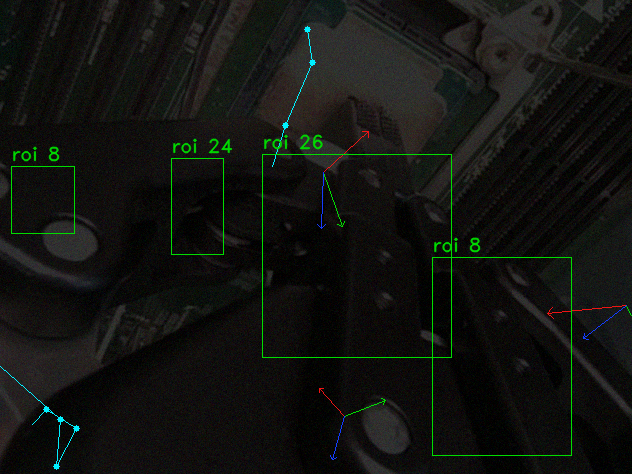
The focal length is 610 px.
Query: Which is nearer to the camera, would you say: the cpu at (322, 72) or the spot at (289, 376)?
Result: spot at (289, 376)
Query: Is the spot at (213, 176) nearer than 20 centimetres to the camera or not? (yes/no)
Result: Yes.
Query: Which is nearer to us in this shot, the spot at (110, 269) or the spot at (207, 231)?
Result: spot at (110, 269)
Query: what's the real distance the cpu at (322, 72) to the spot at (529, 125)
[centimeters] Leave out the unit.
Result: 6.0
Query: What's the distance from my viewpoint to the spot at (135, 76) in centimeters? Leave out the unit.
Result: 15.2
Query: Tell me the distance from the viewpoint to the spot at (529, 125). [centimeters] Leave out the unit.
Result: 16.4
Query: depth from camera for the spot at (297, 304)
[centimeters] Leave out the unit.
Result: 8.8
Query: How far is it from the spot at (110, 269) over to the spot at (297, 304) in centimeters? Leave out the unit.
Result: 2.7
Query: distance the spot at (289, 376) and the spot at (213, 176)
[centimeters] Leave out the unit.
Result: 3.9
